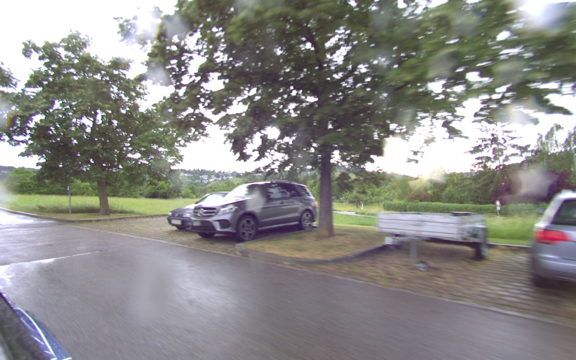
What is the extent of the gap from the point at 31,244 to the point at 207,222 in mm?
4572

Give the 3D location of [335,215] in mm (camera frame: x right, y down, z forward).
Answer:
(1250, 924, 8184)

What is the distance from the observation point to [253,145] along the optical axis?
36.0 ft

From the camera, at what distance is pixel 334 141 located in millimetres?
6062

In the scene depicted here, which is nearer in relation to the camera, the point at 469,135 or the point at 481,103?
the point at 481,103

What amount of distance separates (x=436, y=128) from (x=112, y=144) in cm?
1606

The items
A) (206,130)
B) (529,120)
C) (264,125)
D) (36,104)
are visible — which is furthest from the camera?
(36,104)

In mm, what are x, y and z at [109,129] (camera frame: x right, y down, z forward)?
(-9554, -2617, 16323)

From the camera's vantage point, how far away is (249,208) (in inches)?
330

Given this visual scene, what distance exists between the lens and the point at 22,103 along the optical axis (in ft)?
46.2

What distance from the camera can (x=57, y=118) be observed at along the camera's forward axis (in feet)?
53.5

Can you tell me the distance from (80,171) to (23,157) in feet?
9.38

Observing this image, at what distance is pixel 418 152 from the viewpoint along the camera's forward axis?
1024 centimetres

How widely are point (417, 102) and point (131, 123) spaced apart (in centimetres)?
1596

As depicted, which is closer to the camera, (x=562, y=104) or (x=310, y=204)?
(x=562, y=104)

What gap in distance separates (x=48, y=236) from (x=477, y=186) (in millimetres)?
45619

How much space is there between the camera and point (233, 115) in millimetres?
6724

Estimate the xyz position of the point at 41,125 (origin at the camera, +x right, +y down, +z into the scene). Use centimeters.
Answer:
(-1266, -270, 1562)

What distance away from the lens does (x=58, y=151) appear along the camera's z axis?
1600 centimetres

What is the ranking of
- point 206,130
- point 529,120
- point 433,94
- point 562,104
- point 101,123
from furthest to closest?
point 101,123 > point 206,130 > point 529,120 > point 433,94 > point 562,104

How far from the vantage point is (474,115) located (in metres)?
6.40

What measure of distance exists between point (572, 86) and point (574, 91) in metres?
0.10

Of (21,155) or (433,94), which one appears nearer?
(433,94)
